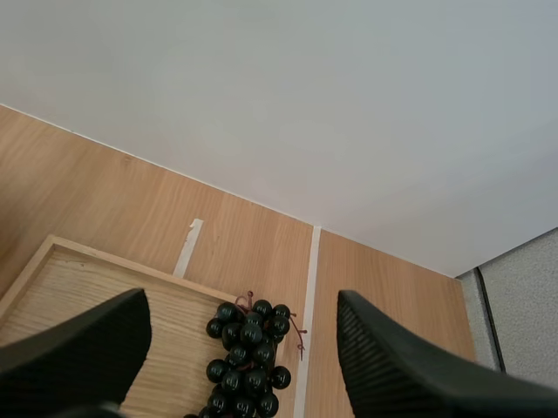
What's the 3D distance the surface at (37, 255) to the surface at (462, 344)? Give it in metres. Around 0.54 m, point to point.
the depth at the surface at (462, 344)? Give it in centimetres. The surface at (462, 344) sits about 49 cm away.
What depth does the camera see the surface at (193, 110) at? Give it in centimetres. Roughly 37 cm.
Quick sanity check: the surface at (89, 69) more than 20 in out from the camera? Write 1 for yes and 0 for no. 0
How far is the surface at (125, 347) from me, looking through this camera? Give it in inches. Depth: 4 in.
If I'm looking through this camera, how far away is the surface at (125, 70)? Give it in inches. About 14 in from the camera.
